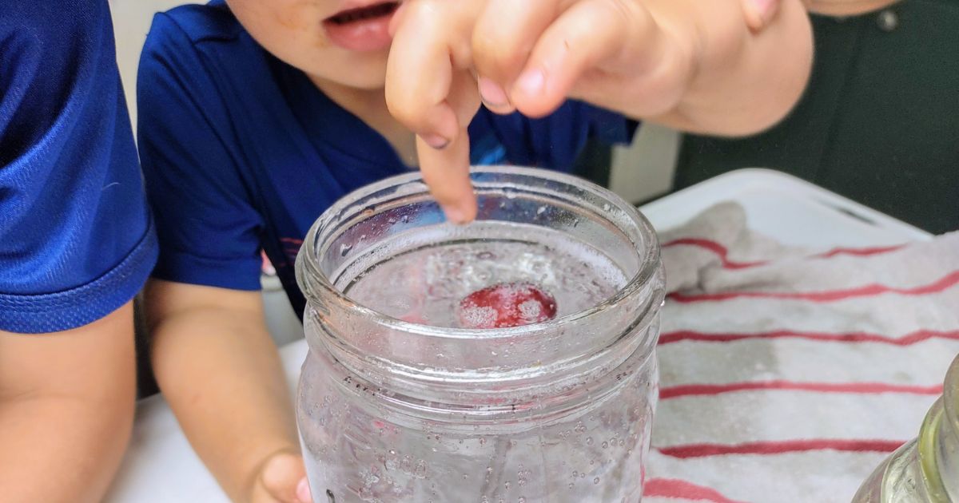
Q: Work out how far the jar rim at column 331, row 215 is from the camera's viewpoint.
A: 27.2 centimetres
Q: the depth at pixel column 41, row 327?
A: 32.7 centimetres
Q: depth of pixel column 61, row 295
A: 32.7 centimetres
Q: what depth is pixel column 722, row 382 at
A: 36.5 centimetres
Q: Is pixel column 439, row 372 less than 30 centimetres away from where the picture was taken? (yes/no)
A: Yes
